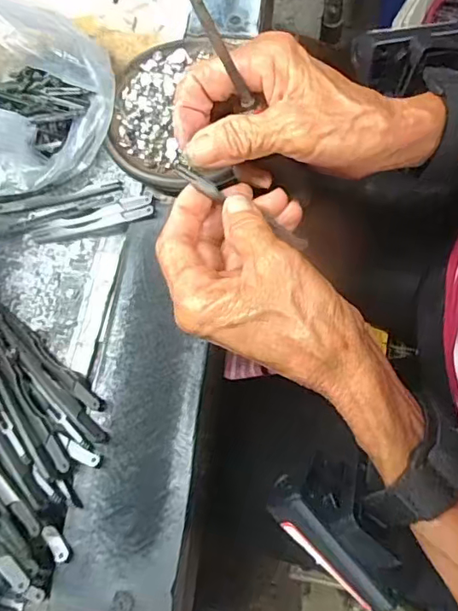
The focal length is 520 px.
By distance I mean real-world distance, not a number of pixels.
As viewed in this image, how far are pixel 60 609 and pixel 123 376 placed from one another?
0.356 feet

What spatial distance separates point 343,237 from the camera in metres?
0.415

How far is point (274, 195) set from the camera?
10.48 inches

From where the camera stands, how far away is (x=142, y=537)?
0.270 meters

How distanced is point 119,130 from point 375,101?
0.571 ft

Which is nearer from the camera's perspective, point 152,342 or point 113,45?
point 152,342

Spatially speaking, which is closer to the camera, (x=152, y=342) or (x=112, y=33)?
(x=152, y=342)

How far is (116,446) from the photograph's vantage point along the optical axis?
0.284m

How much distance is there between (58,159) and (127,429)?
0.167m

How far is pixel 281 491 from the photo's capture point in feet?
0.832

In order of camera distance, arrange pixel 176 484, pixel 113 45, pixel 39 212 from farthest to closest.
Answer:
pixel 113 45, pixel 39 212, pixel 176 484

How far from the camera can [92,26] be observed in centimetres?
37.7

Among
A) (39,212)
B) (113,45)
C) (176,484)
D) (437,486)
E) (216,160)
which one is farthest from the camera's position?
(113,45)

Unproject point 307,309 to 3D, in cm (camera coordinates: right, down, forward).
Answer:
(3.3, 0.0, 21.3)

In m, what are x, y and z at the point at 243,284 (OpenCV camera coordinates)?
(0.007, -0.011, 0.226)

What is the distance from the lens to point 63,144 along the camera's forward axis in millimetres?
326

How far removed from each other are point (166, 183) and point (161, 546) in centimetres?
19.9

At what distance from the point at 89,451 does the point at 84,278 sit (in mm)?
102

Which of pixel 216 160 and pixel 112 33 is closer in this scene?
pixel 216 160

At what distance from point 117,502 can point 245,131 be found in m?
0.194

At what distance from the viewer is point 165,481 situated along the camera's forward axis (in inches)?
10.82

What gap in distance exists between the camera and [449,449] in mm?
219

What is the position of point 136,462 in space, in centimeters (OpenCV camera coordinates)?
(-4.6, 7.8, 28.1)
